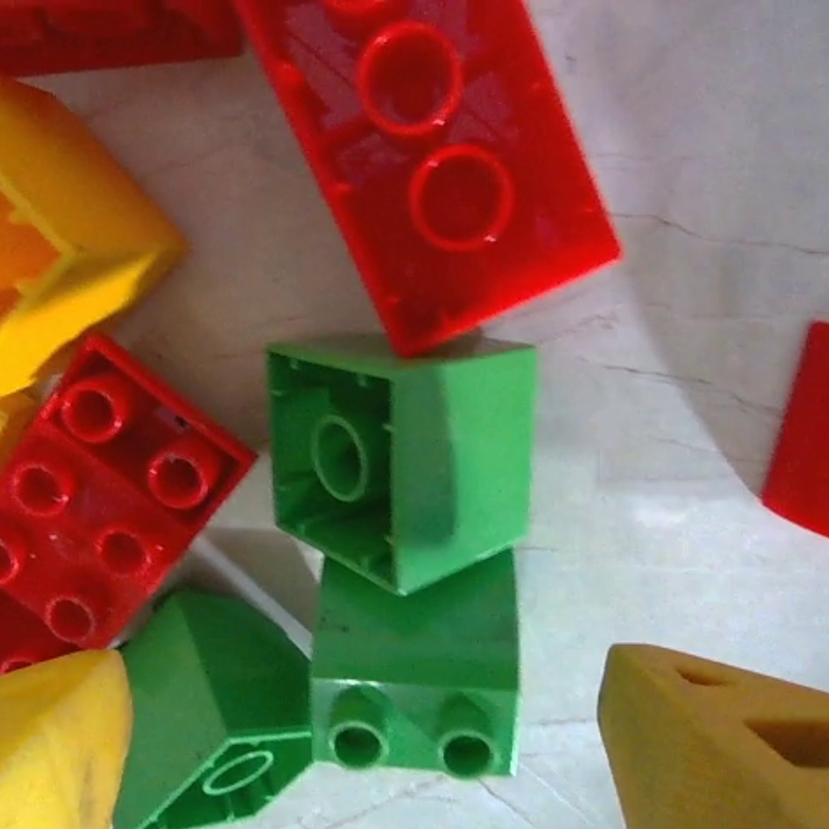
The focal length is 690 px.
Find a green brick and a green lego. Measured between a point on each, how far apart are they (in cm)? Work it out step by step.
Green brick: pixel (414, 673), depth ≈ 10.2 cm
Green lego: pixel (402, 456), depth ≈ 9.0 cm
Gap across the image ≈ 3.3 cm
Depth gap = 10.2 - 9.0 = 1.2 cm
Distance = √(gap across the image² + depth gap²) = √(3.3² + 1.2²) = 3.5 cm
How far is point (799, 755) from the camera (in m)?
0.072
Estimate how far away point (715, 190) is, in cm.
10.5
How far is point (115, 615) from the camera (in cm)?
11.6
